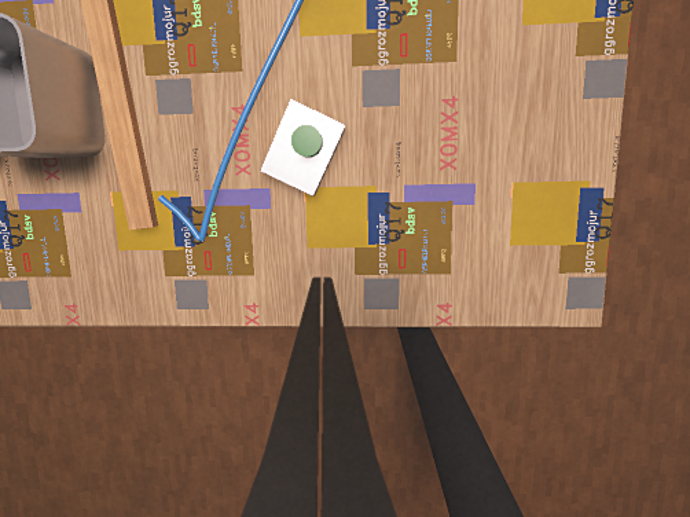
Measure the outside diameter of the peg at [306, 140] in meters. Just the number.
0.024
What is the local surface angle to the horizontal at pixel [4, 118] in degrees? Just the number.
90
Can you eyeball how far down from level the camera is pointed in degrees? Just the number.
78
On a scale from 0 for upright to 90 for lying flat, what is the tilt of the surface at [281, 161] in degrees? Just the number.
90
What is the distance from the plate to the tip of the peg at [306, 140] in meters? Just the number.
0.017
